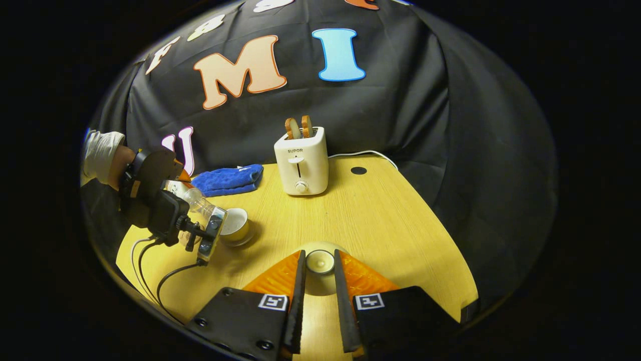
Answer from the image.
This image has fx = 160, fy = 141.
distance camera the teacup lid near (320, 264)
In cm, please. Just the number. 12.9
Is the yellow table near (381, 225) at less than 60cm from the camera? yes
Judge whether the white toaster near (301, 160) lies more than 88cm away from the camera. no
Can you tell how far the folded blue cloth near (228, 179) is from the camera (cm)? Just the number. 51.5
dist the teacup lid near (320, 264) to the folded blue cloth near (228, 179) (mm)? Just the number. 524
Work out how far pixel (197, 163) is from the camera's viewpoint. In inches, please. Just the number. 24.8
